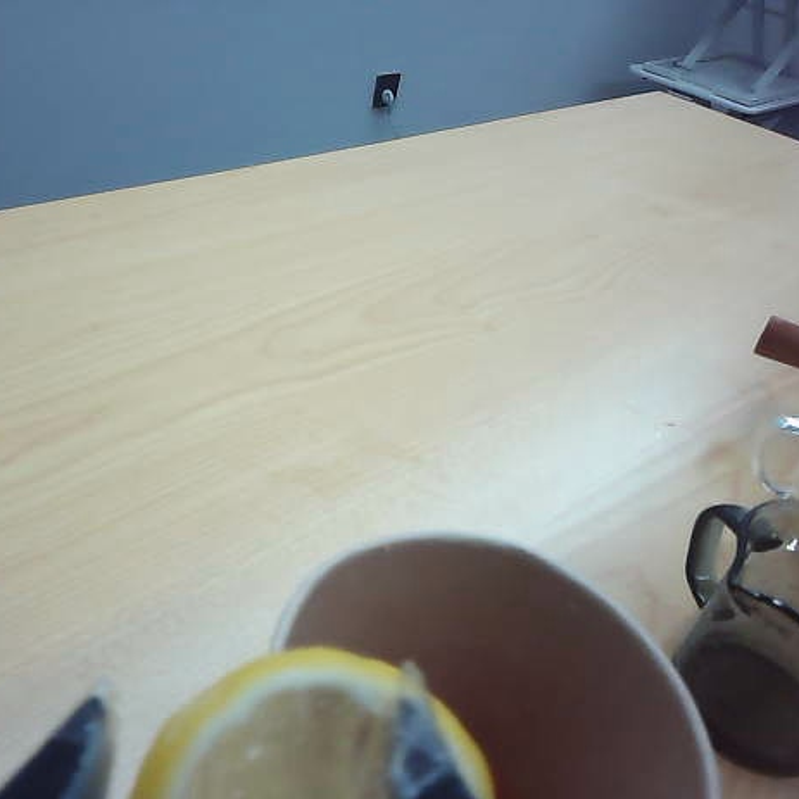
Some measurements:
<question>To open up the sideways distance to the cup, should the arm shift left or right as seen by the wrist camera?</question>
<answer>left</answer>
<question>If this photo were printed mirror-reversed across a two-page spread, which page would the cup be on, left or right?</question>
<answer>left</answer>
